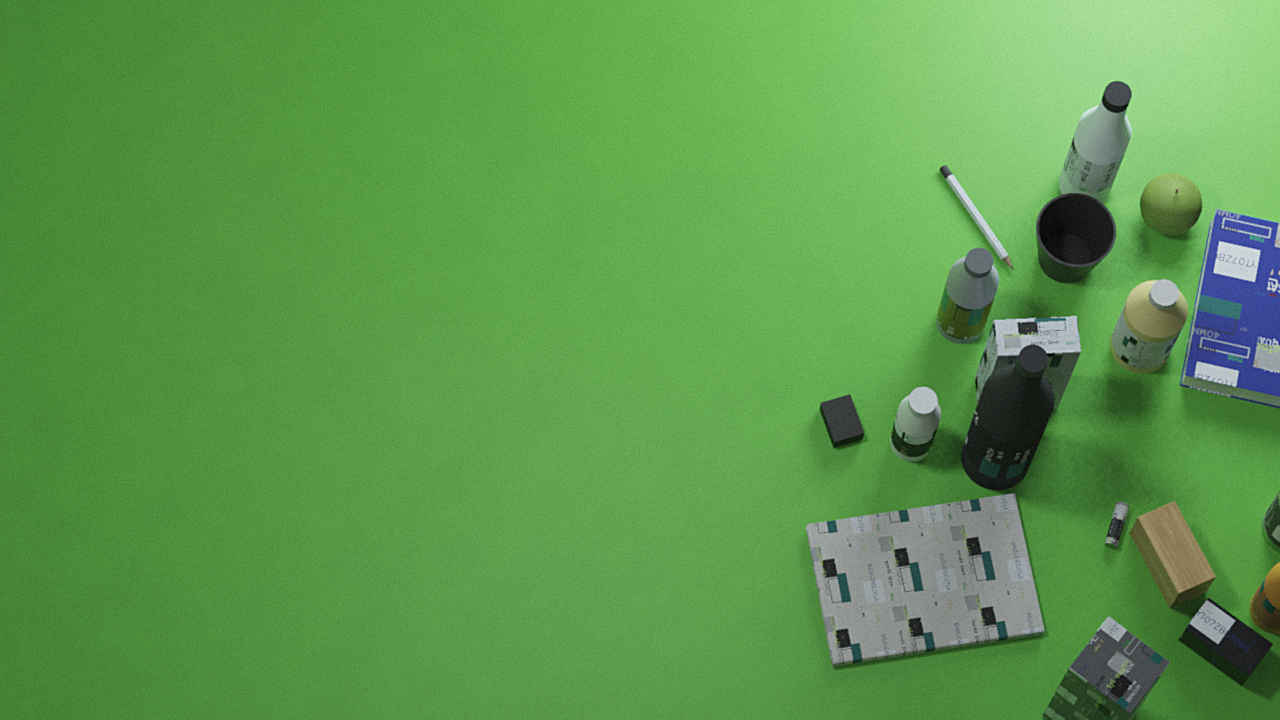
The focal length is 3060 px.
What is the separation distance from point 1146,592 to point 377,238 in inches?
36.85

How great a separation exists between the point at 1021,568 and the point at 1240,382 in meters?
0.324

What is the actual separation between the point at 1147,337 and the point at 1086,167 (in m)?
0.210

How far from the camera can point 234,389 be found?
336.6 centimetres

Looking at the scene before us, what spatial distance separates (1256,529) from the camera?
3328mm

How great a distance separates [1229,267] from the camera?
3404 millimetres

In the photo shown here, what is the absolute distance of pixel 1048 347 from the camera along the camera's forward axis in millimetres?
3217

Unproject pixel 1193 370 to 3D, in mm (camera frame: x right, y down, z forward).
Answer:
(608, 12, 3359)

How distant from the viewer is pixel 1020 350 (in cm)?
321.5

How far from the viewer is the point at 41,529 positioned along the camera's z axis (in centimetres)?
330.4

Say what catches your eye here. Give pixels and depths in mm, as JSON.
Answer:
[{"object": "box", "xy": [1225, 642], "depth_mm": 3238}, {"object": "book", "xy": [924, 579], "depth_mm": 3288}]

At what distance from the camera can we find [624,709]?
324.3cm

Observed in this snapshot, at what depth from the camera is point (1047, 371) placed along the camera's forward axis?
326.5 centimetres

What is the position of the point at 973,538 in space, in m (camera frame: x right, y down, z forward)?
(0.360, 0.193, 3.306)

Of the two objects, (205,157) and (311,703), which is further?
(205,157)

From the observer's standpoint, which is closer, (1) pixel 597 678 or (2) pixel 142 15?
(1) pixel 597 678

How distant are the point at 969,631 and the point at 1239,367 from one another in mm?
427
